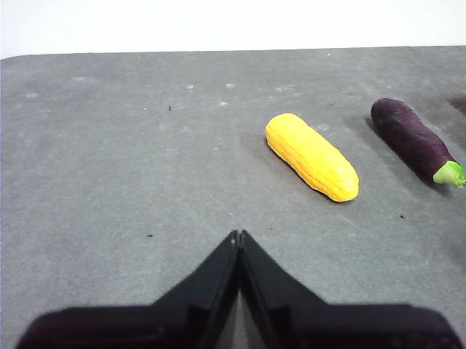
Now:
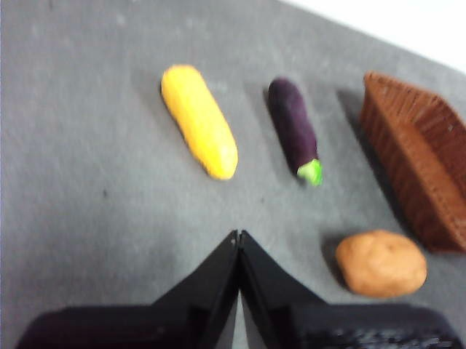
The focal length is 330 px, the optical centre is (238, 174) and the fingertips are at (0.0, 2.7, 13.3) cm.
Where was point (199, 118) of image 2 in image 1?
[307, 149]
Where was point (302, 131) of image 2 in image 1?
[423, 137]
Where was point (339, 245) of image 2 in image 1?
out of view
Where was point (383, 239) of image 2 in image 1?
out of view
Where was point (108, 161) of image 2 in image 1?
[234, 206]
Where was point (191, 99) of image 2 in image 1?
[295, 135]
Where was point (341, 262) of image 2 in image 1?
out of view
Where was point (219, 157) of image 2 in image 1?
[337, 176]
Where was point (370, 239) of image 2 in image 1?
out of view
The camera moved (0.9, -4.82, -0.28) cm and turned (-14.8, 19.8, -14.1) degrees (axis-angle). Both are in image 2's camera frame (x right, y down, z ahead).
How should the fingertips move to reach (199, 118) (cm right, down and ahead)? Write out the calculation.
In image 1: (307, 149)
Lens distortion: small
Corrected for the turn = (307, 149) rotated by (14.8, -19.8, 14.1) degrees = (208, 65)
Parallax in y = 65 - 118 = -53 px
Pixels from centre = 65 - 174 = -109 px
Depth = (focal length * move down - pixels from centre * move ahead) / parallax = (330 * (-4.82) - (-109) * (-0.28)) / (-53) = (-1590.6 - 30.52) / (-53) = -1621.12 / (-53) = 30.6 cm
Right of the camera = (x - centre x) * depth / focal length = (199 - 238) * 30.6 / 330 = -3.6 cm
Down from the camera = (y - centre y) * depth / focal length = (118 - 174) * 30.6 / 330 = -5.2 cm
Offset = (right, down, depth) - fingertips = (-3.6, -5.2, 30.6) - (0.0, 2.7, 13.3) = (-3.6, -7.9, 17.3) cm
Would closing now pinch that exact spot? no
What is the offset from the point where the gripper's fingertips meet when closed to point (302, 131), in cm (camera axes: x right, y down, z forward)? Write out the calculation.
In image 1: (423, 137)
Lens distortion: small
Corrected for the turn = (423, 137) rotated by (14.8, -19.8, 14.1) degrees = (311, 87)
Parallax in y = 87 - 131 = -44 px
Pixels from centre = 87 - 174 = -87 px
Depth = (focal length * move down - pixels from centre * move ahead) / parallax = (330 * (-4.82) - (-87) * (-0.28)) / (-44) = (-1590.6 - 24.36) / (-44) = -1614.96 / (-44) = 36.7 cm
Right of the camera = (x - centre x) * depth / focal length = (302 - 238) * 36.7 / 330 = 7.1 cm
Down from the camera = (y - centre y) * depth / focal length = (131 - 174) * 36.7 / 330 = -4.8 cm
Offset = (right, down, depth) - fingertips = (7.1, -4.8, 36.7) - (0.0, 2.7, 13.3) = (7.1, -7.5, 23.4) cm
Would closing now pinch that exact spot? no
